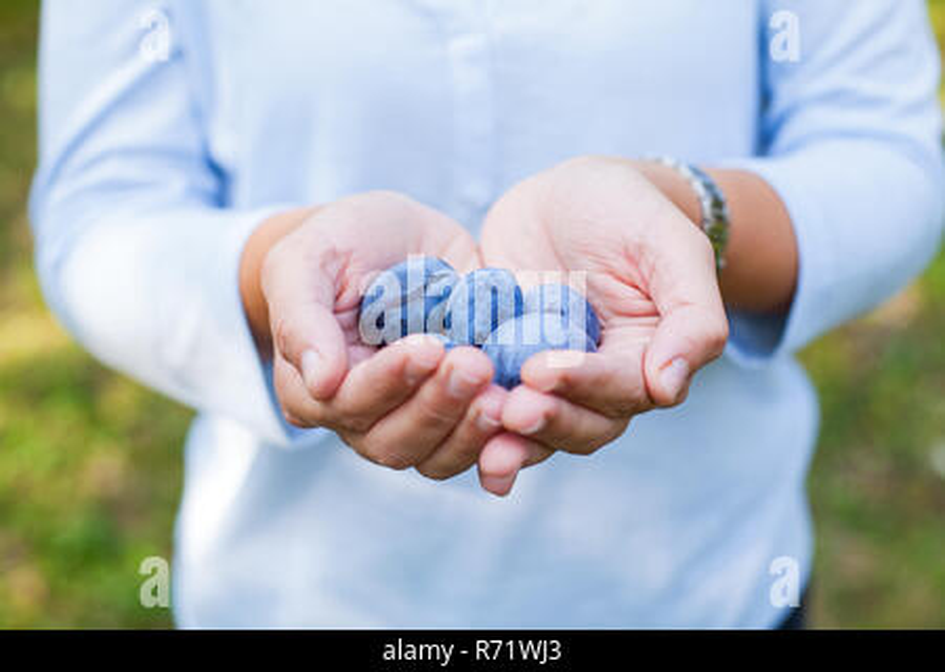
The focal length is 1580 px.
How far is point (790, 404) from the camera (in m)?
0.743
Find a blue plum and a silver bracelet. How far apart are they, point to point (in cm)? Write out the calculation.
Blue plum: pixel (532, 343), depth: about 61.6 cm
Silver bracelet: pixel (706, 204), depth: about 66.6 cm
Offset across the image: about 9.5 cm
Depth offset = 66.6 - 61.6 = 5.0 cm
Distance = sqrt(offset across the image^2 + depth offset^2) = sqrt(9.5^2 + 5.0^2) = 10.7 cm
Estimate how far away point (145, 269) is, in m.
0.692
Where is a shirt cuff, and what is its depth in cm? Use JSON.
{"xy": [809, 284], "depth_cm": 68.7}
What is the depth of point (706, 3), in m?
0.689
